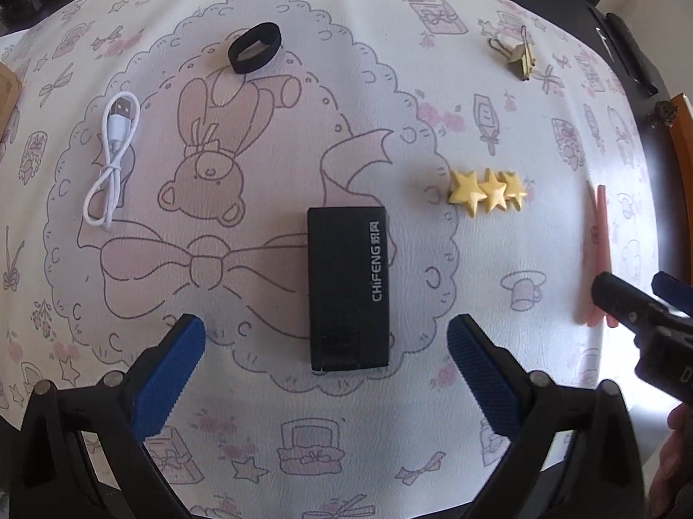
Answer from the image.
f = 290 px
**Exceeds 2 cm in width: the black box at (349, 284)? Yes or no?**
Yes.

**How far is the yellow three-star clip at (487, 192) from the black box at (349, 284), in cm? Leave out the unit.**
8.2

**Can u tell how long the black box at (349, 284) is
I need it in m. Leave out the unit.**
0.066

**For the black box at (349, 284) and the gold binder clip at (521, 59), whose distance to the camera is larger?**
gold binder clip

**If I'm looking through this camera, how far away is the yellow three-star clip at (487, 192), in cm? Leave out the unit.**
12.7

